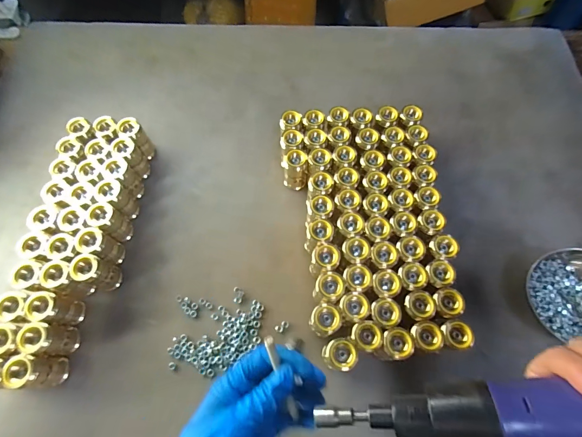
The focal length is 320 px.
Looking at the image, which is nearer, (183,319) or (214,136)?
(183,319)

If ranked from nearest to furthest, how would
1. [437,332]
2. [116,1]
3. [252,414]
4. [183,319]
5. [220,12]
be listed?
[252,414] < [437,332] < [183,319] < [220,12] < [116,1]

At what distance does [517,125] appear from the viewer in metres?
0.505

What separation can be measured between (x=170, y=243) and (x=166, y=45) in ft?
1.151

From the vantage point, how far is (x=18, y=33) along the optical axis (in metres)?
0.584

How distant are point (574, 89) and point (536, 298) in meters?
0.389

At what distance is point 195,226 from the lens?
44.1 cm

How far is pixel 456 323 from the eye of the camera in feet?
1.122

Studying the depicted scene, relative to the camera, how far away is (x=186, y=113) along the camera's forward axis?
0.521 m

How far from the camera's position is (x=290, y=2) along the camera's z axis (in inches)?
41.23

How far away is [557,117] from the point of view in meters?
0.509

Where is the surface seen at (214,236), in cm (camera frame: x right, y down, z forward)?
(-10.4, 2.5, 43.9)

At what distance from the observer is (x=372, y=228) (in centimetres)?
38.8

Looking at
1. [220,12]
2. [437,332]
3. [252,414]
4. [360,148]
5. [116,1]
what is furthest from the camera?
[116,1]

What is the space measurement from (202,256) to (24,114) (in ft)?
1.190

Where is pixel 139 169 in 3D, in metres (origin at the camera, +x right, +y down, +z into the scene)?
(-0.213, -0.069, 0.453)

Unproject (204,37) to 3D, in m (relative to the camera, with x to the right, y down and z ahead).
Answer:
(-0.149, -0.311, 0.554)

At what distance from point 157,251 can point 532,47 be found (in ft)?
2.293

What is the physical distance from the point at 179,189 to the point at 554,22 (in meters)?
1.500

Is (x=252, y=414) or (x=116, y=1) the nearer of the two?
(x=252, y=414)

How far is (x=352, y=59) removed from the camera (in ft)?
1.825

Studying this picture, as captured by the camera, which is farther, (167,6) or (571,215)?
(167,6)

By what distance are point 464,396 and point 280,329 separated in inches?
9.45
